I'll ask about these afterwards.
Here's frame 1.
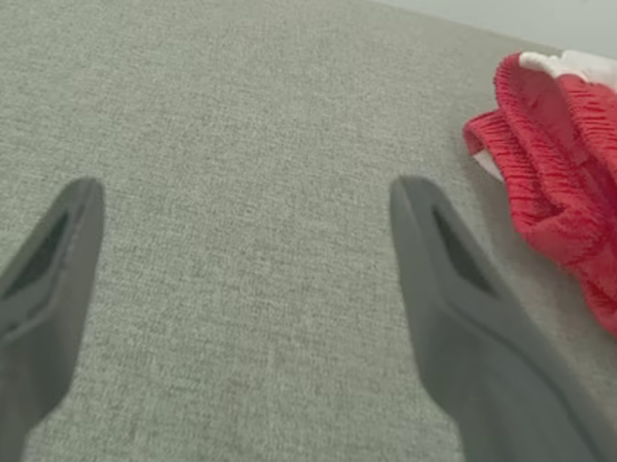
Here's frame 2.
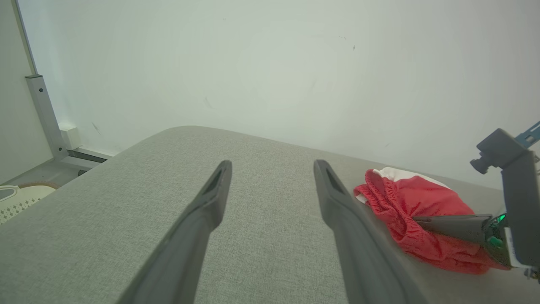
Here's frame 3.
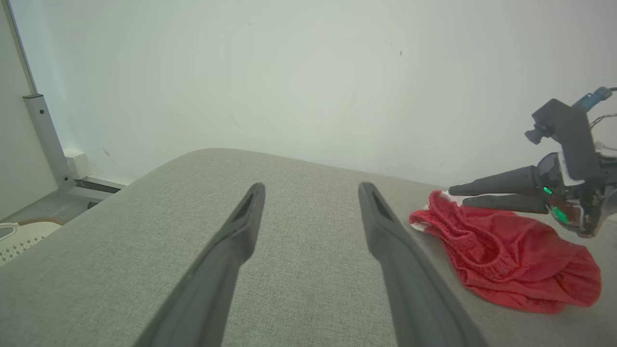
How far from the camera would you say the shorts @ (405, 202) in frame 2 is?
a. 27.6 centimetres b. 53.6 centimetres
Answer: a.
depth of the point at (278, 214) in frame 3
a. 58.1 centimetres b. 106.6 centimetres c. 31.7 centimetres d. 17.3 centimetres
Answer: c.
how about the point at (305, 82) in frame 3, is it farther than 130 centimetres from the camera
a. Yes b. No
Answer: b.
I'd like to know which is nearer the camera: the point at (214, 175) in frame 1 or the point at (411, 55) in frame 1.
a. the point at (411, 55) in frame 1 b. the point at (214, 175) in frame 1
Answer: b.
